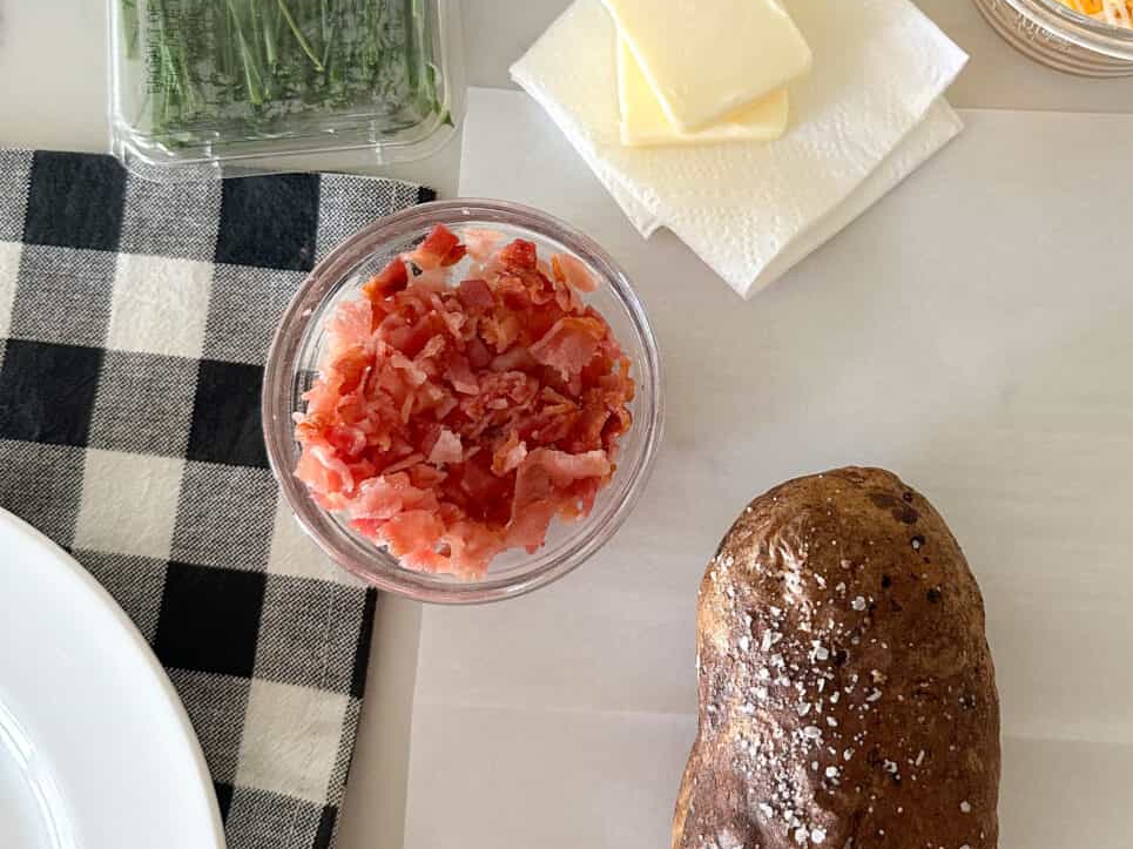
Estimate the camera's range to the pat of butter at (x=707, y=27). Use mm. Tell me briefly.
Its depth is about 522 mm.

